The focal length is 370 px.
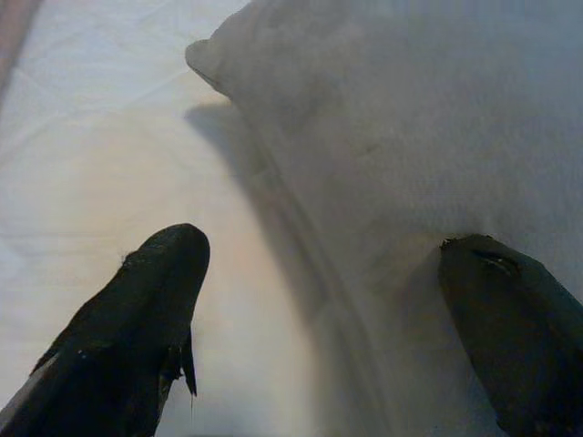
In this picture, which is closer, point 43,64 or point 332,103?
point 332,103

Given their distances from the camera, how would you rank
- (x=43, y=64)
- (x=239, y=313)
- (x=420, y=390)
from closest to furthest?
(x=420, y=390) < (x=239, y=313) < (x=43, y=64)

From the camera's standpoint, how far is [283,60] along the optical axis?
17.0cm

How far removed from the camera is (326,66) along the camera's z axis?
0.15 m

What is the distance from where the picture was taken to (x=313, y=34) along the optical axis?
161 millimetres

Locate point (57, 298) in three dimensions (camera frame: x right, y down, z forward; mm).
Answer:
(-129, 44, 200)

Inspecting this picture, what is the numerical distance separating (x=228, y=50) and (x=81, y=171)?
13.0 centimetres

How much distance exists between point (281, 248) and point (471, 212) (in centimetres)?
14.3

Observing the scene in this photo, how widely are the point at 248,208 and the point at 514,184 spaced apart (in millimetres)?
172

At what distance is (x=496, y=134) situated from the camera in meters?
0.11

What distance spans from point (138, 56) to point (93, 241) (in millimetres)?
189

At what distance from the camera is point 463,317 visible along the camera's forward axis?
0.282 ft

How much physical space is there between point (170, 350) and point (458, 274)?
0.07m

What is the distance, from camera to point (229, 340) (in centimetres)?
19.5

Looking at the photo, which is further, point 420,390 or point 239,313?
point 239,313

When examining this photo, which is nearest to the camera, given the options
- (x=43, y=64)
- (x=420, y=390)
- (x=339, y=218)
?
(x=420, y=390)

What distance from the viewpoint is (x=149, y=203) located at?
239 millimetres

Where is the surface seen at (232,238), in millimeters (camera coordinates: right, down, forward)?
(-38, 13, 232)

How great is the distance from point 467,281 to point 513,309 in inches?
0.57

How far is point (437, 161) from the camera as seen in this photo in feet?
0.36

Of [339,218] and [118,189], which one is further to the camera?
[118,189]

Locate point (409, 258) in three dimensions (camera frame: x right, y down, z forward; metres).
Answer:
(0.033, 0.012, 0.107)

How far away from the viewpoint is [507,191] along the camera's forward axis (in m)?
0.10
